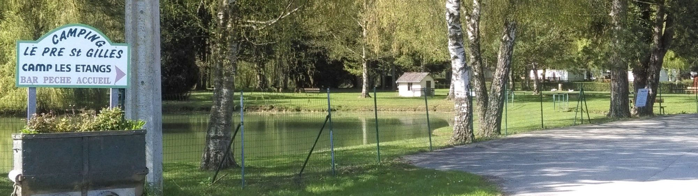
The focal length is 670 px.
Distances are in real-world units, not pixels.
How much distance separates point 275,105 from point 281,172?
81.7ft

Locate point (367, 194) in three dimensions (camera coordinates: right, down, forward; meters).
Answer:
(0.27, 1.43, 9.87)

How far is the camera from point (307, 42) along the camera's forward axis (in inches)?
1780

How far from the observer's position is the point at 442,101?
42438 mm

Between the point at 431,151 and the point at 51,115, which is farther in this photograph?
the point at 431,151

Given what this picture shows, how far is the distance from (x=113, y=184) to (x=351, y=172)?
5041 millimetres

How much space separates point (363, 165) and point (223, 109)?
2966 mm

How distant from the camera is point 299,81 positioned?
6700 centimetres

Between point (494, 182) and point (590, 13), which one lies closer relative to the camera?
point (494, 182)

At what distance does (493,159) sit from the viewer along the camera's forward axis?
13703 mm

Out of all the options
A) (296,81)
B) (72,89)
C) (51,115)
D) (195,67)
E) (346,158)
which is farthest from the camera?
(296,81)

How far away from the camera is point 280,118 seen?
24781mm

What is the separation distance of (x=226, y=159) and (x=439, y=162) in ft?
14.0

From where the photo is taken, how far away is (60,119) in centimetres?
873

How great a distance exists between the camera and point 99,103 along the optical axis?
1809 centimetres

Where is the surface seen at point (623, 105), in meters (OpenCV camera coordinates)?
(11.07, 0.29, 26.80)

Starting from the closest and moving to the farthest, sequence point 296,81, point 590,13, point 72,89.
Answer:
1. point 72,89
2. point 590,13
3. point 296,81

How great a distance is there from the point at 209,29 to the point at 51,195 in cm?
660

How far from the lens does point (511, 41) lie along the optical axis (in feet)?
63.9

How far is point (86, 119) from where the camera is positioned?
8.50m

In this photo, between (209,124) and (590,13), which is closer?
(209,124)

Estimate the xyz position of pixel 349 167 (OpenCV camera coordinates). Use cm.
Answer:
(1, 136, 1304)

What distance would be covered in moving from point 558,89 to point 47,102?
5741 cm
